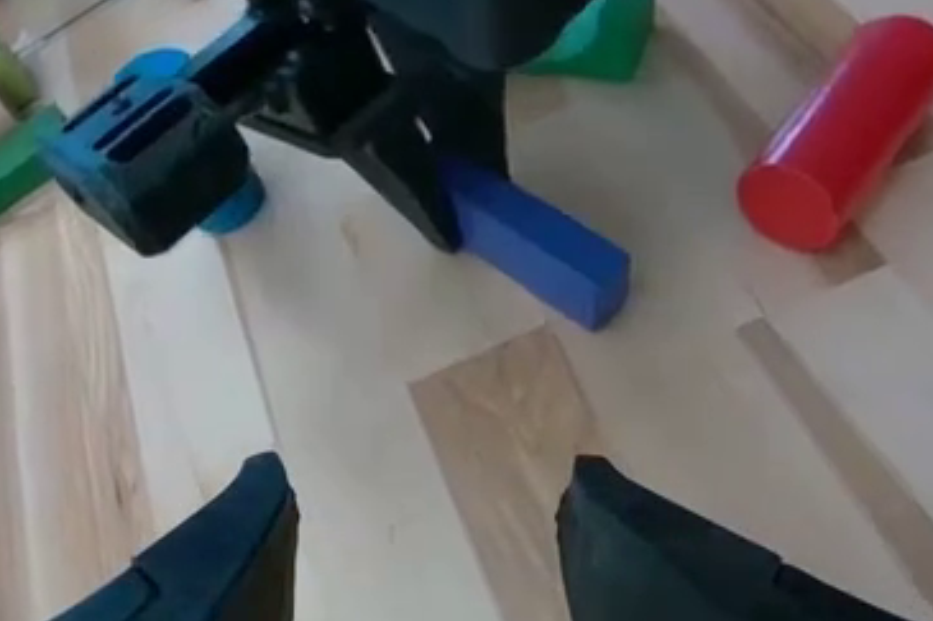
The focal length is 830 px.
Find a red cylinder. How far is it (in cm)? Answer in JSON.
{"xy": [809, 182], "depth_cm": 21.0}
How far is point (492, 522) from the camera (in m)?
0.221
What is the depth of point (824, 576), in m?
0.191
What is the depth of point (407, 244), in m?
0.272
